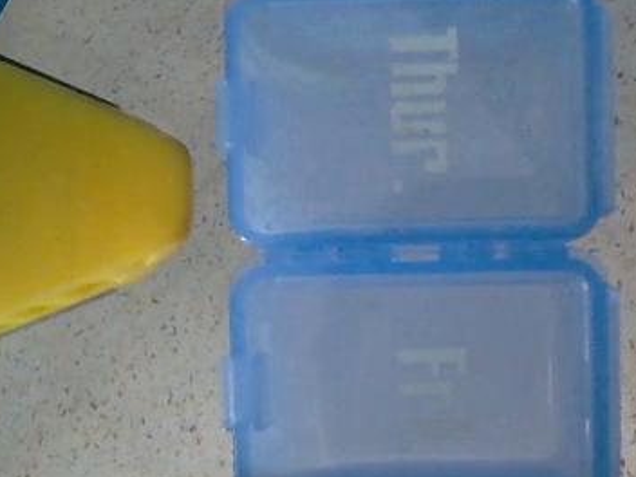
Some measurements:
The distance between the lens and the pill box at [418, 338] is 7.0 cm.
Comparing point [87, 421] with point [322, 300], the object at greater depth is point [87, 421].
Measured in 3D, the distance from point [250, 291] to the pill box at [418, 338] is 1.8 cm.
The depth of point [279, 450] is 7.2 cm.
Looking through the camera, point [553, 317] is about 6.7 cm away.
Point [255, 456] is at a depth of 7.2 cm.
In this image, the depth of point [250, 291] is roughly 7.4 cm.
